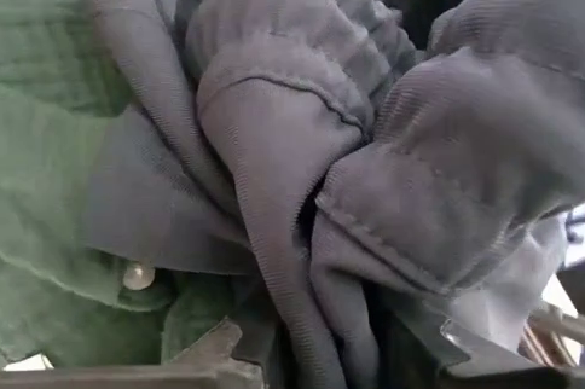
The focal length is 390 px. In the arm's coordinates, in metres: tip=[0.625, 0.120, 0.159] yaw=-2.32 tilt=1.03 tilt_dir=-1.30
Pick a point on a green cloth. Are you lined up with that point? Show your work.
Green cloth: at (11, 85)
Spot straight below the gripper: (326, 289)
Gap right in the picture ~ -0.085 m
Gap up in the picture ~ 0.063 m
Picture right, in the arm's axes = (cos(yaw), sin(yaw)) = (cos(-2.32), sin(-2.32)) = (-0.681, -0.732)
Picture up, in the arm's axes = (-sin(yaw), cos(yaw)) = (0.732, -0.681)
Move = gap right * picture right + gap up * picture up = -0.085 * (-0.681, -0.732) + 0.063 * (0.732, -0.681) = (0.104, 0.019) m
New position = tip + move = (0.625, 0.120) + (0.104, 0.019) = (0.729, 0.139) m
Distance to move = sqrt(0.104**2 + 0.019**2) = 0.106 m
Lined up (within 0.02 m)? 0.106 >= 0.02, so no
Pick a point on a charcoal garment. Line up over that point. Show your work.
Charcoal garment: at (330, 167)
Spot straight below the gripper: (326, 289)
Gap right in the picture ~ -0.020 m
Gap up in the picture ~ 0.021 m
Picture right, in the arm's axes = (cos(yaw), sin(yaw)) = (cos(-2.32), sin(-2.32)) = (-0.681, -0.732)
Picture up, in the arm's axes = (-sin(yaw), cos(yaw)) = (0.732, -0.681)
Move = gap right * picture right + gap up * picture up = -0.020 * (-0.681, -0.732) + 0.021 * (0.732, -0.681) = (0.029, 0.000) m
New position = tip + move = (0.625, 0.120) + (0.029, 0.000) = (0.654, 0.120) m
Distance to move = sqrt(0.029**2 + 0.000**2) = 0.029 m
Lined up to begin with (within 0.02 m)? 0.029 >= 0.02, so no
